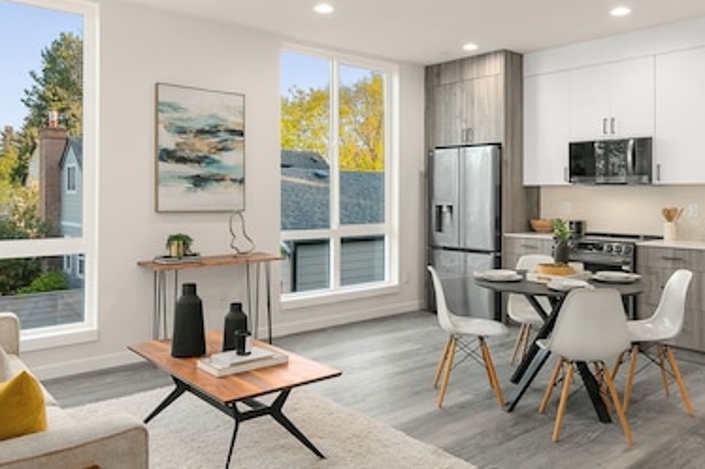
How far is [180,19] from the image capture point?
15.9ft

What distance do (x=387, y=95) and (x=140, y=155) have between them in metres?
2.81

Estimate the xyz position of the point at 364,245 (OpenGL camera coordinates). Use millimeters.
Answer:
(137, -105, -6402)

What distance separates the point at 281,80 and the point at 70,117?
186 centimetres

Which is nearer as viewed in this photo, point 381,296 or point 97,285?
point 97,285

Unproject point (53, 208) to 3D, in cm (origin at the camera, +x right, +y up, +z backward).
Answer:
(-216, 20, -453)

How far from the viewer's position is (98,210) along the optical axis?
4.58 meters

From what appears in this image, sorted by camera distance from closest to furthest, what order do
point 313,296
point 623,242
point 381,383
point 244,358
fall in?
point 244,358
point 381,383
point 623,242
point 313,296

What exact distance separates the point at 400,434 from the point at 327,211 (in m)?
3.09

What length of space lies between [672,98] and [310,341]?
3.69 meters

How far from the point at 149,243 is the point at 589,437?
338 centimetres

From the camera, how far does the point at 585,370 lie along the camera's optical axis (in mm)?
3553

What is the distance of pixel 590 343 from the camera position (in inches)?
126

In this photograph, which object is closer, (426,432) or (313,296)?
(426,432)

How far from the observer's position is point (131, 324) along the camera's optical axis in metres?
4.78

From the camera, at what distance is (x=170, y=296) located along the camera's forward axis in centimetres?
497

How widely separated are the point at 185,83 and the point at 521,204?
11.1 feet

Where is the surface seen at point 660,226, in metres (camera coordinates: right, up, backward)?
(2.75, 0.07, -5.32)

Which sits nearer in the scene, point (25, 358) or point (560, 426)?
point (560, 426)

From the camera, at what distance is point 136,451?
186cm

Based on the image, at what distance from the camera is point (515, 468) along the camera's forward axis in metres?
2.93

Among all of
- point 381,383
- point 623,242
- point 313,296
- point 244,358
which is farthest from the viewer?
point 313,296

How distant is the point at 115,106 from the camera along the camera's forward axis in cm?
458
